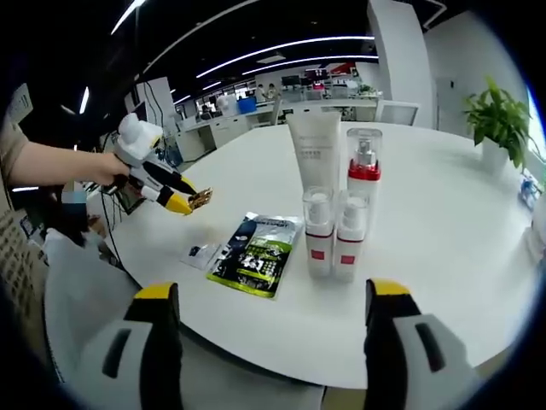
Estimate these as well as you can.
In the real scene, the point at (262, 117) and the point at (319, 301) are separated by one hundred twenty inches, point to point.
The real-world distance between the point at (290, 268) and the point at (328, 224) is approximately four inches.
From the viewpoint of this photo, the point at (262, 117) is one hundred ten inches away.
